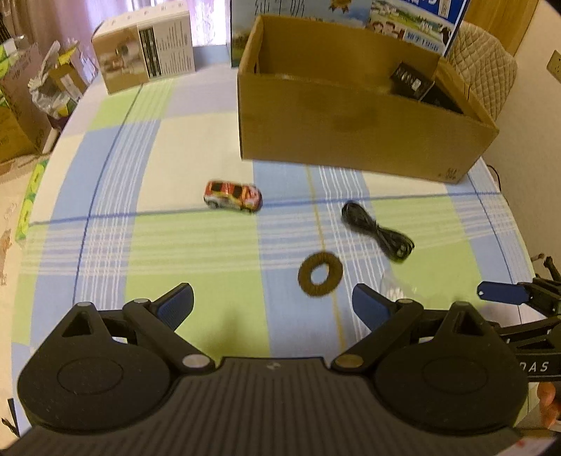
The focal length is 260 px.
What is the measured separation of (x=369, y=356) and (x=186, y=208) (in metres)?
0.266

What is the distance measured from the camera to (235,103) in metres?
0.384

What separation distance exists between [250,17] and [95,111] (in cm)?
32.4

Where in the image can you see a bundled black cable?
[378,231]

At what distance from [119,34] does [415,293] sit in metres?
0.575

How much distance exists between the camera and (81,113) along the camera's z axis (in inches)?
14.29

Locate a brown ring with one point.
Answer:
[319, 274]

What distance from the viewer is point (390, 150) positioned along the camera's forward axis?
29.1cm

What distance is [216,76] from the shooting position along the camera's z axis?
42.2 cm

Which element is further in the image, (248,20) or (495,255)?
(248,20)

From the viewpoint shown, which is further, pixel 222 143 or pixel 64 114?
pixel 64 114

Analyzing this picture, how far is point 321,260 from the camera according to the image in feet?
0.867

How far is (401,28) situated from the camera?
1.288 feet

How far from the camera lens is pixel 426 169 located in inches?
12.44

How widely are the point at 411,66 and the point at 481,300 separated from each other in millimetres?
398

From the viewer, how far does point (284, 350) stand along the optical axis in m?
0.224

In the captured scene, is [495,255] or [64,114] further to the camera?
[64,114]

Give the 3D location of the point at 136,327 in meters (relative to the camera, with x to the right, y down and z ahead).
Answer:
(-0.047, 0.035, 0.075)

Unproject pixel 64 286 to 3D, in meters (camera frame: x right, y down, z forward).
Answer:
(-0.245, 0.073, 0.227)

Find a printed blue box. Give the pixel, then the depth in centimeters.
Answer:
[350, 14], 36.4 centimeters

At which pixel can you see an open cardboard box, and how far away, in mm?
(350, 119), 255 mm
